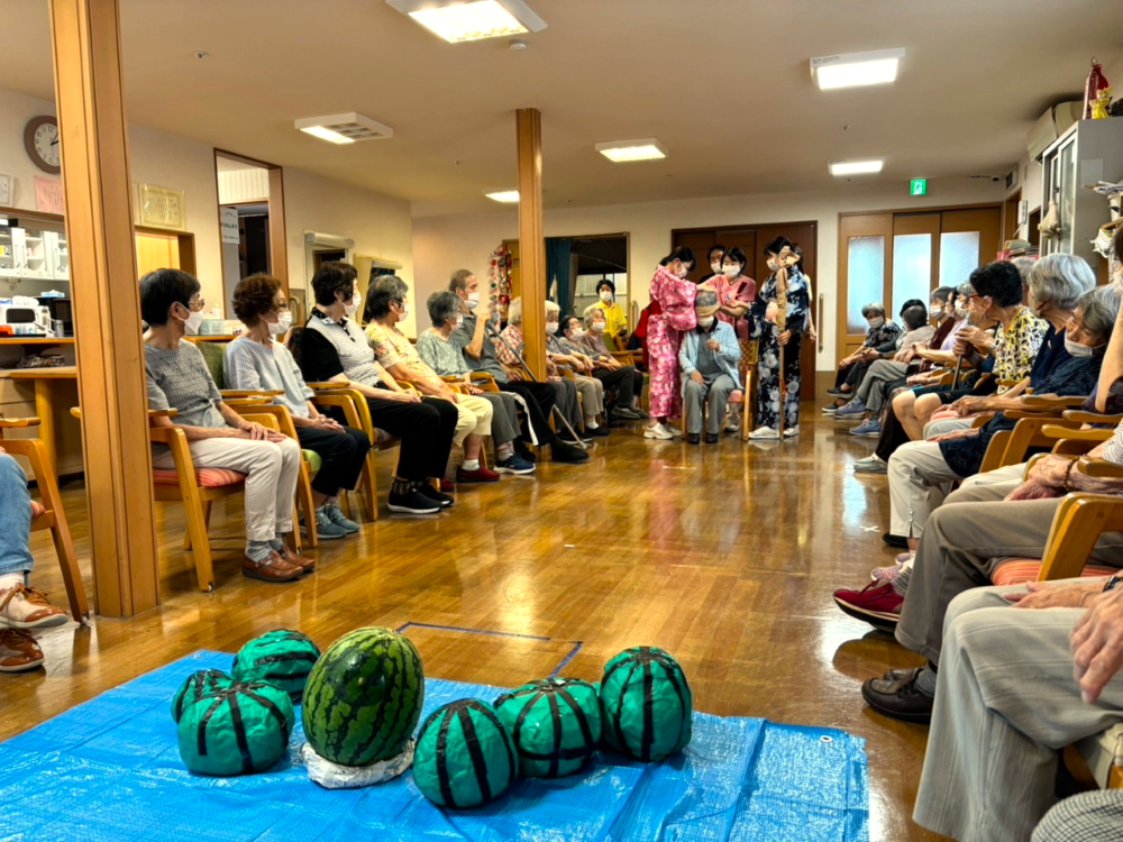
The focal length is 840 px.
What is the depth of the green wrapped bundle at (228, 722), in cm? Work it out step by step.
Endpoints: (177, 728), (293, 728)
Real span ≈ 21.5 cm
Span in pixels = 293 − 177 = 116 px
Distance from the camera = focal length × real span / span in pixels = 840 × 21.5 / 116 = 155.7 cm
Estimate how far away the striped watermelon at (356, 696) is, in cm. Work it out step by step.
Endpoints: (363, 627), (363, 765)
Real span ≈ 25.1 cm
Span in pixels = 765 − 627 = 138 px
Distance from the camera = focal length × real span / span in pixels = 840 × 25.1 / 138 = 152.8 cm
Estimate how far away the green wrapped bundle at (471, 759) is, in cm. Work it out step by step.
Endpoints: (465, 698), (465, 807)
Real span ≈ 19.0 cm
Span in pixels = 807 − 698 = 109 px
Distance from the camera = focal length × real span / span in pixels = 840 × 19.0 / 109 = 146.4 cm
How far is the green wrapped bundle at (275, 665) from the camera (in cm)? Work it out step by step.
Endpoints: (235, 655), (305, 683)
Real span ≈ 16.3 cm
Span in pixels = √((305 − 235)² + (683 − 655)²) = 75 px
Distance from the camera = focal length × real span / span in pixels = 840 × 16.3 / 75 = 182.6 cm
